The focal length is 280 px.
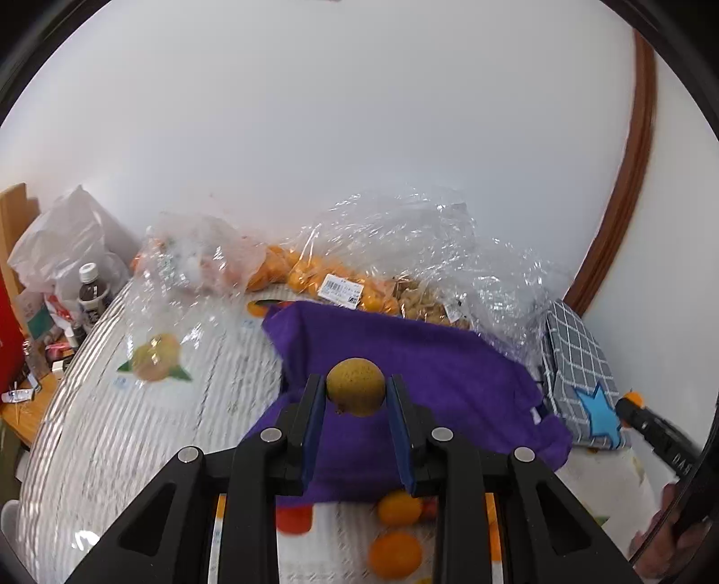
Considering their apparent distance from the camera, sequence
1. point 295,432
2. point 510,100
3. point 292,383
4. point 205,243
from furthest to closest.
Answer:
point 510,100 → point 205,243 → point 292,383 → point 295,432

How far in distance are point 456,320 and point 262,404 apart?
0.298 metres

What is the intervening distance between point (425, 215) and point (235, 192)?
31.3 cm

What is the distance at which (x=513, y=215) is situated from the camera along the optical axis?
0.470m

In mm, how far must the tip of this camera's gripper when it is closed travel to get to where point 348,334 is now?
201

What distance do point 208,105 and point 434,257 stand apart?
0.448 m

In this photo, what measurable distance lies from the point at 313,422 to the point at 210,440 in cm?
16.6

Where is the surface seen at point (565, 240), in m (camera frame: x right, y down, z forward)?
(0.512, -0.173, 0.511)

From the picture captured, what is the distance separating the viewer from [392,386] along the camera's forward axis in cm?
11.0

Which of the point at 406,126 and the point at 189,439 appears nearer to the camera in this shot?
the point at 189,439

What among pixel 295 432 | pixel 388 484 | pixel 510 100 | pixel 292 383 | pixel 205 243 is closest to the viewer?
pixel 295 432

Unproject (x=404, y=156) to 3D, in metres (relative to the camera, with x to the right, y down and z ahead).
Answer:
(0.080, -0.252, 0.395)

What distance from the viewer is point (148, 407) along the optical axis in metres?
0.189

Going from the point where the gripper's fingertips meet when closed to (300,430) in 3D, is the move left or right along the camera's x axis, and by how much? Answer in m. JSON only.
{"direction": "left", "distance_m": 0.017}

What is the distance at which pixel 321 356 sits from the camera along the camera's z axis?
11.98 inches

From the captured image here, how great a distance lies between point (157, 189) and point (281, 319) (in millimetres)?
354

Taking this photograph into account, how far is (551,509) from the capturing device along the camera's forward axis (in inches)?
1.74

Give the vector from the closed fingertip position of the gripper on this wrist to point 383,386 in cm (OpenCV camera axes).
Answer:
(1.2, -0.2, -1.4)

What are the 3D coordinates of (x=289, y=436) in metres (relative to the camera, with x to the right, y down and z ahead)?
(-0.020, 0.039, 0.077)

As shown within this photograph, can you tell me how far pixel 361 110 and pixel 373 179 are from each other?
0.391ft

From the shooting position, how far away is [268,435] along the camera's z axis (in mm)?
76

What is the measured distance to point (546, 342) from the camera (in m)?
0.410

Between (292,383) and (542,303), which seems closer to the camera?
(292,383)

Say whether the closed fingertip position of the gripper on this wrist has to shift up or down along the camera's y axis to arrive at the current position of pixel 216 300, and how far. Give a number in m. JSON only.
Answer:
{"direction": "up", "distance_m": 0.047}

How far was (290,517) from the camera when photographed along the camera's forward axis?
0.162 m

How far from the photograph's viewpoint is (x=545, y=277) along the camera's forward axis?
0.302m

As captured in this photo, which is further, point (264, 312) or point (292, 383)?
point (264, 312)
